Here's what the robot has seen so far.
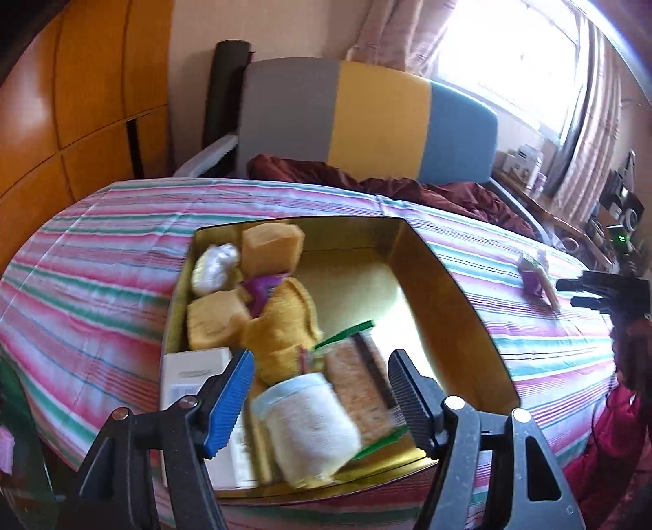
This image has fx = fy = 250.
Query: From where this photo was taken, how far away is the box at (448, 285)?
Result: 24.7 cm
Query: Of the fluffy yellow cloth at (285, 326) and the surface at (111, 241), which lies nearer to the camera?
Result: The fluffy yellow cloth at (285, 326)
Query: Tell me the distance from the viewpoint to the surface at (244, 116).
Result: 80.3 cm
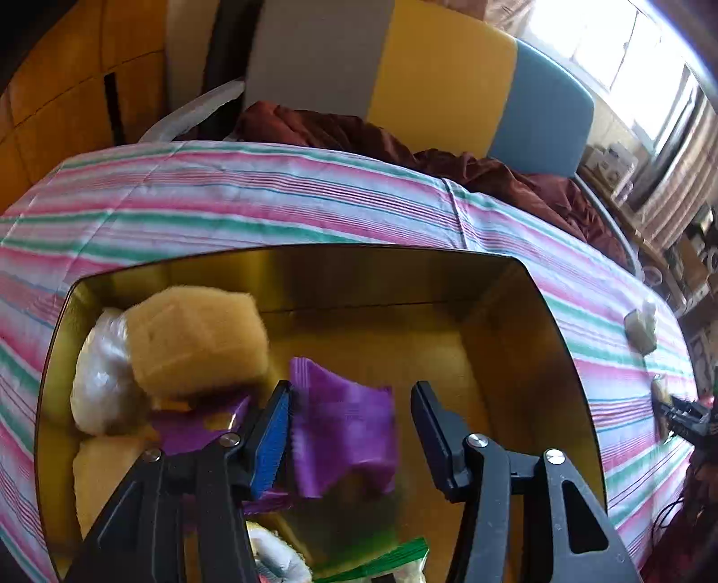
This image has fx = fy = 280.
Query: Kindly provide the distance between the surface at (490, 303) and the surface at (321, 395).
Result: 13.1 cm
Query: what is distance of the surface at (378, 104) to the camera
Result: 60.1 cm
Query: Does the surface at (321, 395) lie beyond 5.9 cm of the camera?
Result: Yes
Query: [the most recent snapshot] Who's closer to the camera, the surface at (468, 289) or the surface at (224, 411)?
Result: The surface at (224, 411)
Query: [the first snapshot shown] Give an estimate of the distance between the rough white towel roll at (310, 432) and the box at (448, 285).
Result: 20.5 cm
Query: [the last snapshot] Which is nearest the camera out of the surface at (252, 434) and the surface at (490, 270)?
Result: The surface at (252, 434)
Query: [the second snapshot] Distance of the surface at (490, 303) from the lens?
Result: 17.3 cm
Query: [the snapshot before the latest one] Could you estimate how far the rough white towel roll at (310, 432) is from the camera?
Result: 13.1 cm
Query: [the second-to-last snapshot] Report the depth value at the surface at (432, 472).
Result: 14.8 cm
